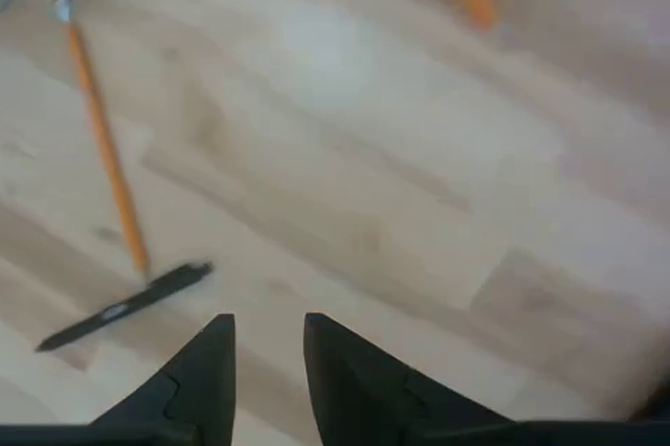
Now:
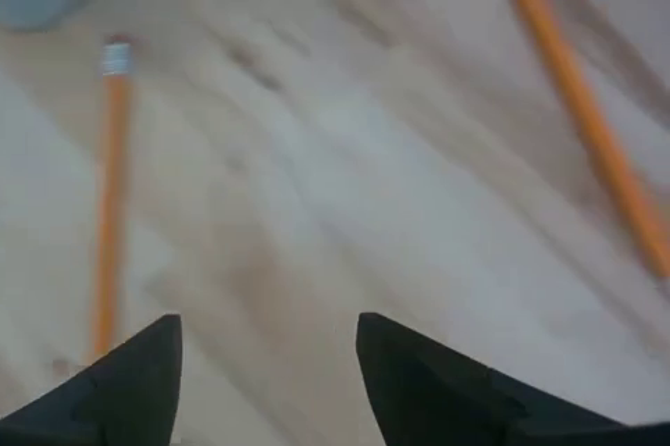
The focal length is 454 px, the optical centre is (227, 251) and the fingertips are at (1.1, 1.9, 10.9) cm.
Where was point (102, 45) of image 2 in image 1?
[53, 3]
